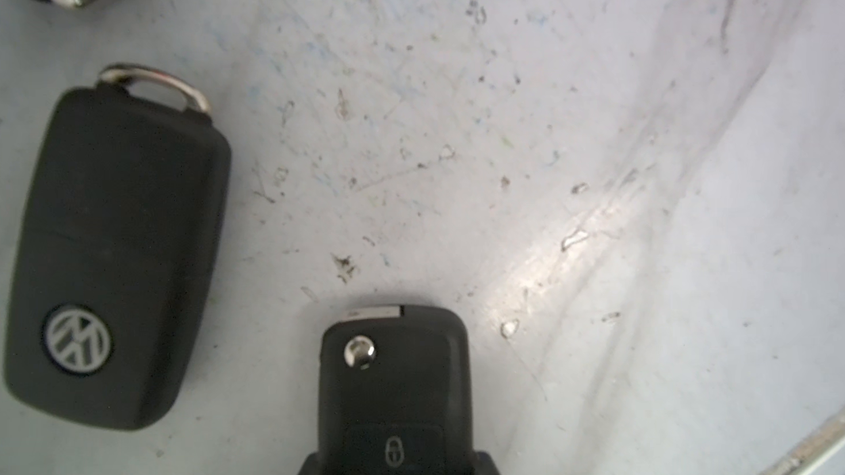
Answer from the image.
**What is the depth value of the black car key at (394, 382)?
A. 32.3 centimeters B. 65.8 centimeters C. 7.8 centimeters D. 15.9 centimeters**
C.

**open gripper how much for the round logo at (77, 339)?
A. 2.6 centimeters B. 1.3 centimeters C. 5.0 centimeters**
B.

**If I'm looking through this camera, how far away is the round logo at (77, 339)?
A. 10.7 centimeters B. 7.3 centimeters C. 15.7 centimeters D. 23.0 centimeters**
B.

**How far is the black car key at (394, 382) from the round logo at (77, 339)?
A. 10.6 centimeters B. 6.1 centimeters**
B.

